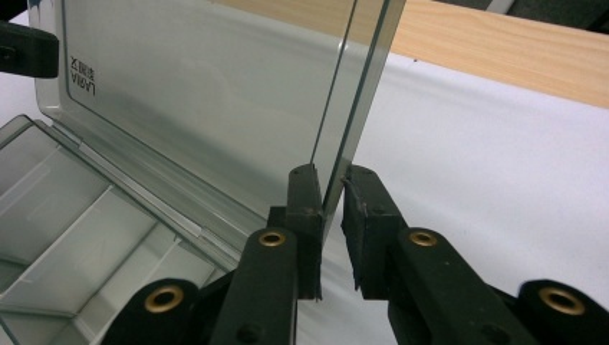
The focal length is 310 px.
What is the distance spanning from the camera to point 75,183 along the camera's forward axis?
17.6cm

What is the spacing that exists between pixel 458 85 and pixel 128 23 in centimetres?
19.3

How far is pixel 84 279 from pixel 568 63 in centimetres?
32.7

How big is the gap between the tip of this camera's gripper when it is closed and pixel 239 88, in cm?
6.1

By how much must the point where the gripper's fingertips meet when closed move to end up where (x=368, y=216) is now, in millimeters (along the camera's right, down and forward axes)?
(7, 4, -37)

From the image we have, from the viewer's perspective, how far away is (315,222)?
76mm

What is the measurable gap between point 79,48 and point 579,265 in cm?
27.5

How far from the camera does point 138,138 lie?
0.186 metres

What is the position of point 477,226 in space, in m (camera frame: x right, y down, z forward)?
(0.083, 0.026, 0.149)

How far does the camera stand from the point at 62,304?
0.146 meters

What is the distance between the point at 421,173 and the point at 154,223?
14.9cm

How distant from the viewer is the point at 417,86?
20.0cm

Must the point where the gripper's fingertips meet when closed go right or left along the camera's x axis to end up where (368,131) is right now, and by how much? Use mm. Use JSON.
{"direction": "right", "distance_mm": 30}

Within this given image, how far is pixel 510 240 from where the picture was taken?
14.3 centimetres

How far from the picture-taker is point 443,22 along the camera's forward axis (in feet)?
0.854

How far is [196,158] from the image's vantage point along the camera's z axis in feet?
0.560

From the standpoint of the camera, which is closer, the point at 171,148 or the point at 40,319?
the point at 40,319

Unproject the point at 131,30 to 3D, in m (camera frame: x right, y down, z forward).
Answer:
(-0.089, -0.073, 0.160)

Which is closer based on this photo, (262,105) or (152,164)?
(262,105)

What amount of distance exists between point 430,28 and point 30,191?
296 mm

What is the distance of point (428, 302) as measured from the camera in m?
0.054

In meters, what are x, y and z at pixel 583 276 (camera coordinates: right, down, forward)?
(0.119, 0.044, 0.132)

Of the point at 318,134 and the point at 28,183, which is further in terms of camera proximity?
the point at 28,183

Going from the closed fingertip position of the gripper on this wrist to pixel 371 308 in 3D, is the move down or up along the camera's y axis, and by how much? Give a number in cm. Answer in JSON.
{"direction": "down", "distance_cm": 5.4}

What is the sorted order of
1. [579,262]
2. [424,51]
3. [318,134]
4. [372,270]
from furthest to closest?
[424,51]
[579,262]
[318,134]
[372,270]

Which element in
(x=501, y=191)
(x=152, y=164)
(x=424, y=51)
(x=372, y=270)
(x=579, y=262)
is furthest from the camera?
(x=424, y=51)

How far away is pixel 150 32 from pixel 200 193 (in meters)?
0.085
